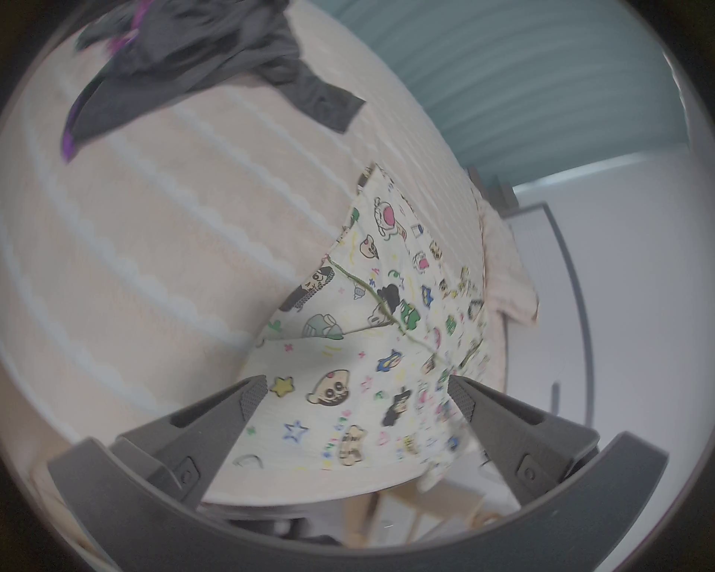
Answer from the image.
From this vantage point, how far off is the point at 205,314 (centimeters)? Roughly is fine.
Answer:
13 centimeters.
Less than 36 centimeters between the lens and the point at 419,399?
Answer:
Yes.
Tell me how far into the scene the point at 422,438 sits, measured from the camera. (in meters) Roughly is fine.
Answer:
0.27 meters.
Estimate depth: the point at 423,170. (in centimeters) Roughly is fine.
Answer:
48 centimeters.
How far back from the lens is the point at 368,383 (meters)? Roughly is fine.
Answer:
0.22 meters.
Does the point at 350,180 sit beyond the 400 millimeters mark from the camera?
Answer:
No.
